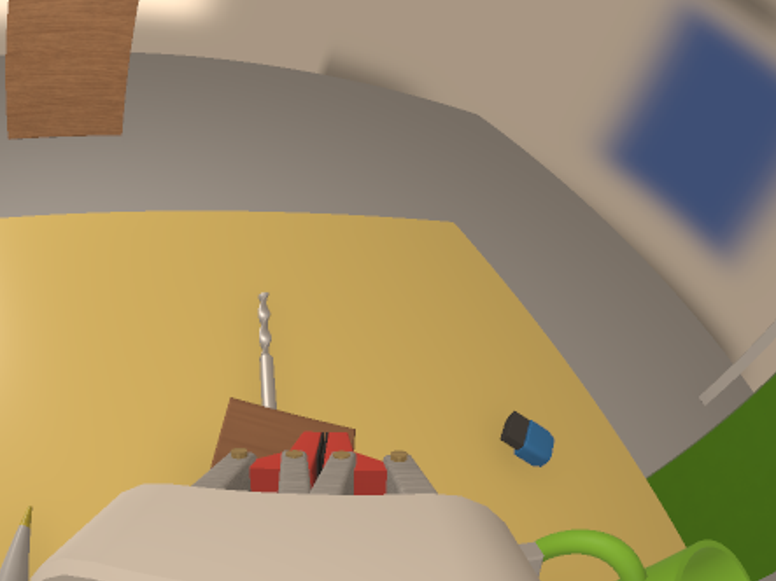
I need to line up with the plug at (528, 440). How far sideways in cm? No need to be exact. Count right as positive. 12
How far does the drill bit at (265, 359) lie from the point of view of this shot in cm? No need to be exact. 24
lateral delta fingertips to the drill bit at (265, 359)
Report lengths in cm. No need to be exact. Use signs: + is right. -4
Before approaching point (228, 214), how far must I move horizontally and vertically to be lined up in cm? No need to be exact. Positive means right and up. -9, 12
left or right of the gripper, point (67, 422)? left
Would a 20 cm advance of the TCP along its approach vector fall short of point (435, 412)? (Y/N) N
